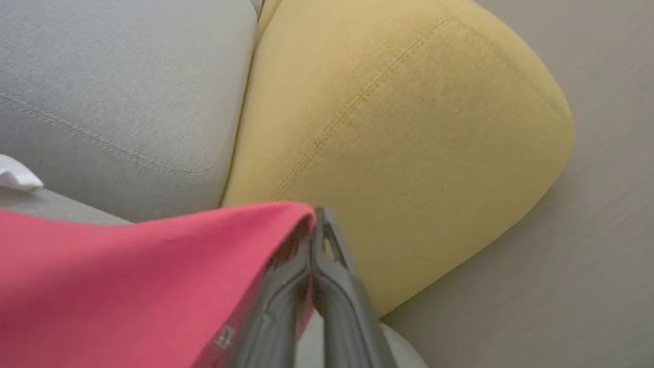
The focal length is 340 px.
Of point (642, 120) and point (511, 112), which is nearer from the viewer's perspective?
point (511, 112)

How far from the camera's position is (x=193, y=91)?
519 mm

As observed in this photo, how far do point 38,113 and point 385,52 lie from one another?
1.205ft

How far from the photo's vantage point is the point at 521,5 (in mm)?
663

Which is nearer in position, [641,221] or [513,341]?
[641,221]

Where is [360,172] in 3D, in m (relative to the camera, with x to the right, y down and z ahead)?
(0.034, -0.012, 0.353)

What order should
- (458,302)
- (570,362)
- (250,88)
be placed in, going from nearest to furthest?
(570,362) → (458,302) → (250,88)

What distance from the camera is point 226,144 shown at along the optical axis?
51.6cm

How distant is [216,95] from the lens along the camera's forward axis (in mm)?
568

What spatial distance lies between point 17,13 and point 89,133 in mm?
182

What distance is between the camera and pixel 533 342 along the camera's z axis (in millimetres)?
393

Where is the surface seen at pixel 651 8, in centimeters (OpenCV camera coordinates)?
(42.7, -23.1, 44.7)

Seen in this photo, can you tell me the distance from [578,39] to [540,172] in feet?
0.947

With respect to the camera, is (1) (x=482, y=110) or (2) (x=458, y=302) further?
(2) (x=458, y=302)

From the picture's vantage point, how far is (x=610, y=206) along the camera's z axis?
0.392m

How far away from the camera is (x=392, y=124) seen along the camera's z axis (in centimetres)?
32.8

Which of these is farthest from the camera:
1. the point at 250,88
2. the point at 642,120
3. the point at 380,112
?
the point at 250,88

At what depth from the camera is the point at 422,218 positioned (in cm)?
39.0

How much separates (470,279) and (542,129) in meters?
0.235

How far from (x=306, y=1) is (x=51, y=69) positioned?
50.7cm

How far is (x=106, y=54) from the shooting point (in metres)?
0.428

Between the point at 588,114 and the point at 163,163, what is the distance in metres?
0.558

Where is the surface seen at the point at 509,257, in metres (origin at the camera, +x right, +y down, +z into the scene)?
(0.244, 0.100, 0.461)
